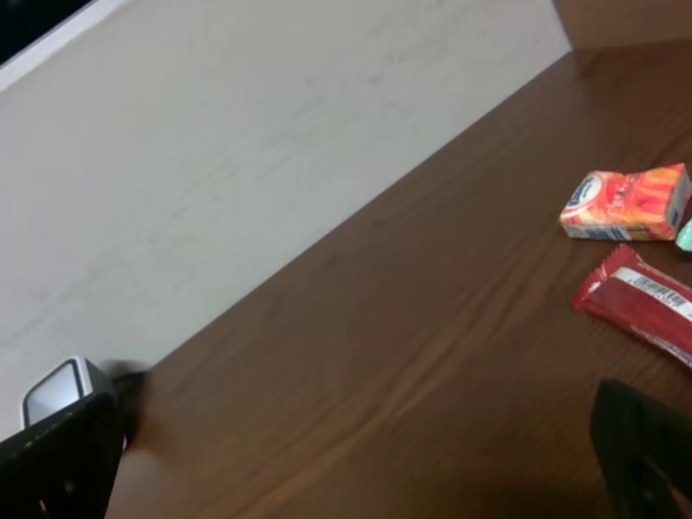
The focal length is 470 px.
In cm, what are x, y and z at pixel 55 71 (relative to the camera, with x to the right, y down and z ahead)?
(-30.8, -19.9, 49.1)

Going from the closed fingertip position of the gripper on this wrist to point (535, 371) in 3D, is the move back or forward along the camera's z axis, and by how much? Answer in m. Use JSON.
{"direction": "forward", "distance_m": 0.194}

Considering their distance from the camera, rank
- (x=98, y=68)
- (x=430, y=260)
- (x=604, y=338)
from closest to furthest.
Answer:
(x=604, y=338) < (x=430, y=260) < (x=98, y=68)

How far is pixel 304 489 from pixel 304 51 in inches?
18.50

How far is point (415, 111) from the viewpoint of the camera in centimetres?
61.6

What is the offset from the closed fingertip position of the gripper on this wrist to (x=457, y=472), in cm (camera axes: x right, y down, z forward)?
(6.4, 8.7, 17.2)

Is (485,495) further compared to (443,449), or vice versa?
(443,449)

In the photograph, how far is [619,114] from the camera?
18.08 inches

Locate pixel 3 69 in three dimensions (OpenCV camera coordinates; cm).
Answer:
(-35.4, -19.6, 47.9)

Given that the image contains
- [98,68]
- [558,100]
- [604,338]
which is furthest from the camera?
[558,100]

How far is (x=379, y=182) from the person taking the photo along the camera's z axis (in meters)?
0.632

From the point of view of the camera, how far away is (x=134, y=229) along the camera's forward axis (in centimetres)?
55.3

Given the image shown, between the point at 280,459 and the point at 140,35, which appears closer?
the point at 280,459

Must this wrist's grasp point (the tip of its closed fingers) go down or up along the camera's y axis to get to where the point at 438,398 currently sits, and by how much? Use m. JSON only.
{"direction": "down", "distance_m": 0.059}

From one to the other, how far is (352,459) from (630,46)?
1.884 ft

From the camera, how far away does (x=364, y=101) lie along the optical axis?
592mm

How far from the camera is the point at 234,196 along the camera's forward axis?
1.897ft

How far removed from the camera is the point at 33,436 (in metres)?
0.073

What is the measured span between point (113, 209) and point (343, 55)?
0.330 m

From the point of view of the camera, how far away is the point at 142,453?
1.524 feet

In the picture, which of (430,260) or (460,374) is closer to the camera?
(460,374)

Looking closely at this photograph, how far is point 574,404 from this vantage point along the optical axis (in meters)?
0.258

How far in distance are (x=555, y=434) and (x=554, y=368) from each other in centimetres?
4.5

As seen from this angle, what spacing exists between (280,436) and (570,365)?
0.733 feet

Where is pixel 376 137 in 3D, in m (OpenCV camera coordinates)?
(0.041, -0.159, 0.612)

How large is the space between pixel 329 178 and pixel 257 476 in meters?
0.375

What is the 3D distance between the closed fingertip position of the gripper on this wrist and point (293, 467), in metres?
0.273
